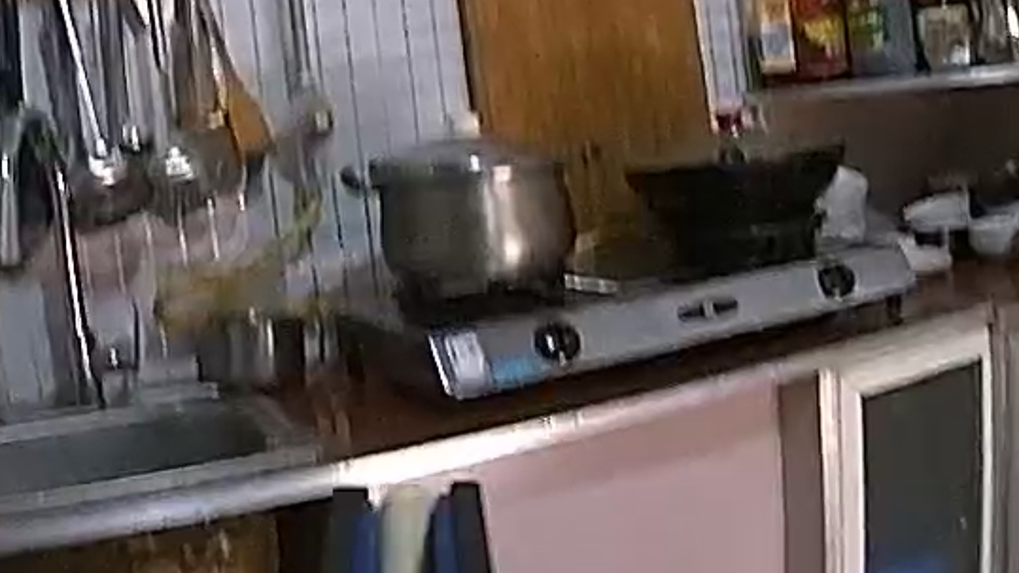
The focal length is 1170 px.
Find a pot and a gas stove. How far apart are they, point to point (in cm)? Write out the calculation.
Pot: at (471, 212), depth ≈ 136.3 cm
Gas stove: at (513, 341), depth ≈ 125.9 cm
Difference across the image ≈ 14.5 cm
Depth difference = 136.3 − 125.9 = 10.4 cm
Total distance = √(difference across the image² + depth difference²) = √(14.5² + 10.4²) = 17.8 cm
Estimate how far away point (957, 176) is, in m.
2.029
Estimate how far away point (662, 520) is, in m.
1.307
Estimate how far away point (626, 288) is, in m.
1.397
